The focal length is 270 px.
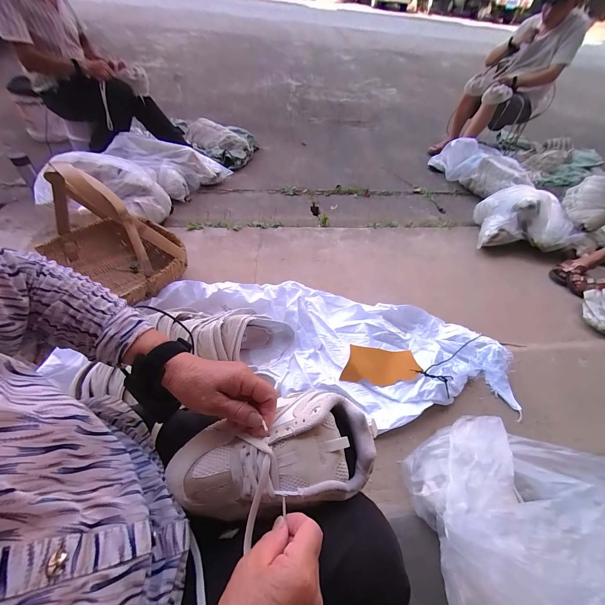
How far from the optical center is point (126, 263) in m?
1.074

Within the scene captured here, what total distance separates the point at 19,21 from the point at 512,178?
8.840 ft

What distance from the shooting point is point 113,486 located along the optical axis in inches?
9.33

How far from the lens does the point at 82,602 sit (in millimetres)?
183

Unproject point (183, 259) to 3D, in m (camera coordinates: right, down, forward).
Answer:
(-0.407, -0.146, 0.936)

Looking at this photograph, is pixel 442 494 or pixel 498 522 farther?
pixel 442 494

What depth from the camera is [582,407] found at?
0.860 meters

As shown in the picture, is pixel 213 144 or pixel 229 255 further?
pixel 213 144

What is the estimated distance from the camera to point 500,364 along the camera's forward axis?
85.7 cm

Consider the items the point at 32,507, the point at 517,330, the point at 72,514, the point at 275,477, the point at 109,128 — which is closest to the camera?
the point at 32,507

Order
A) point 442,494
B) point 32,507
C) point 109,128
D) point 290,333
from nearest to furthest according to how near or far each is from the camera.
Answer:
point 32,507, point 442,494, point 290,333, point 109,128

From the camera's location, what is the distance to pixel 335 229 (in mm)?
1442

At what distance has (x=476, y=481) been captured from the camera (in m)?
0.543

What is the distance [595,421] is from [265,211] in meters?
1.554

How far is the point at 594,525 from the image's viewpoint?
1.405 ft

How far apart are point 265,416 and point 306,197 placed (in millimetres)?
1618

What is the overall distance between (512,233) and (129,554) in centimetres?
166.6

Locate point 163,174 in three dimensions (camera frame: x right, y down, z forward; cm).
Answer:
(-74.0, -67.9, 145.5)

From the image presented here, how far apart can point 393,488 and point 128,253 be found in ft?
3.894

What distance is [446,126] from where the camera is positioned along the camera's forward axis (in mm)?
2262

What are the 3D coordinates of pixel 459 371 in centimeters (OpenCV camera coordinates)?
(48.7, 21.4, 84.7)

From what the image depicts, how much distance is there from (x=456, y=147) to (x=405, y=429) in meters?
2.039

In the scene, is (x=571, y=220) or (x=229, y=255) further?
(x=571, y=220)
